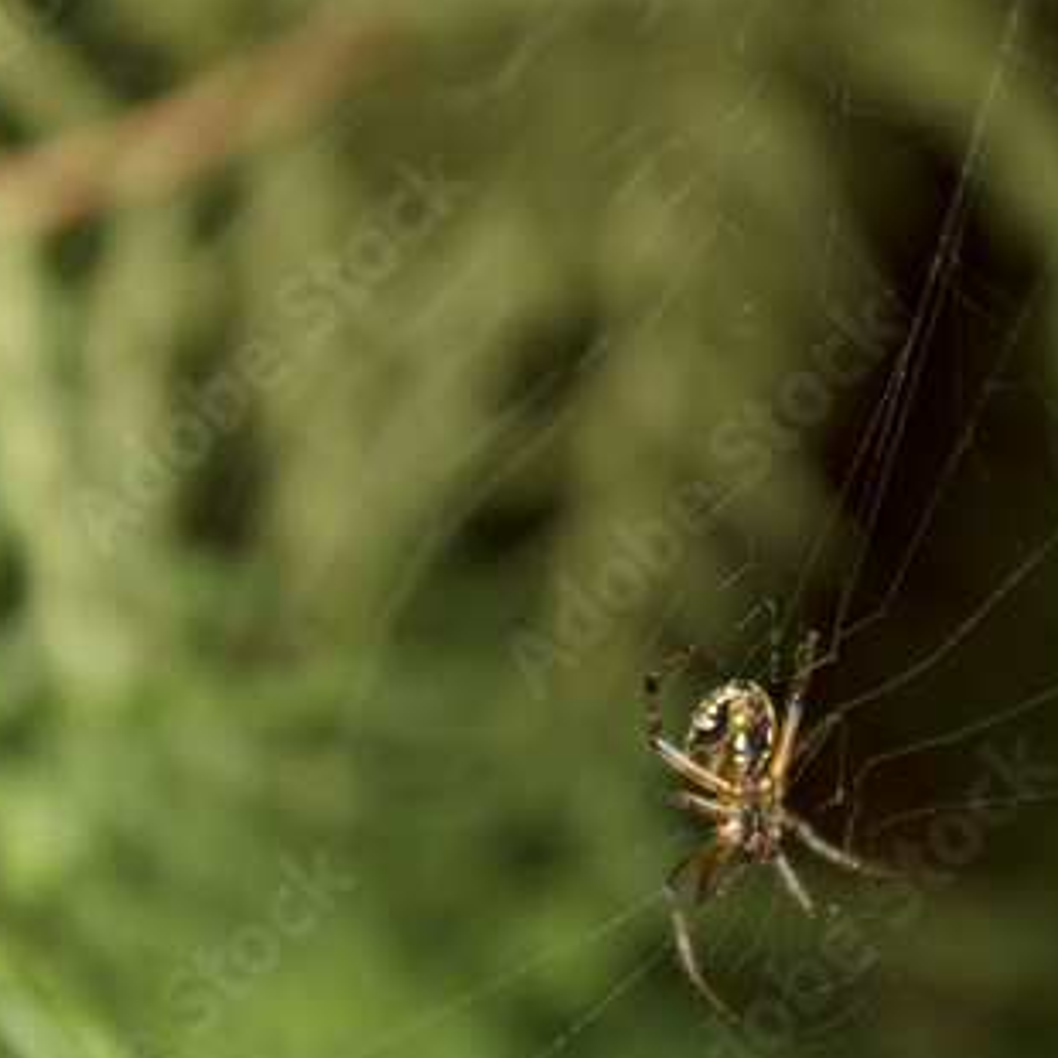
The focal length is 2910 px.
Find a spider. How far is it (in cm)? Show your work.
Location: (742, 793)
Opposite edges: (738, 680), (738, 1022)
Size in the image = 1022 - 680 = 342 px
Physical size: about 1.7 cm
Distance = focal length * physical size / size in the image = 2910 * 1.7 / 342 = 14.5 cm
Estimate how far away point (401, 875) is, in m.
0.130
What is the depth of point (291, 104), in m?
0.129
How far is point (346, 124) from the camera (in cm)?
13.2
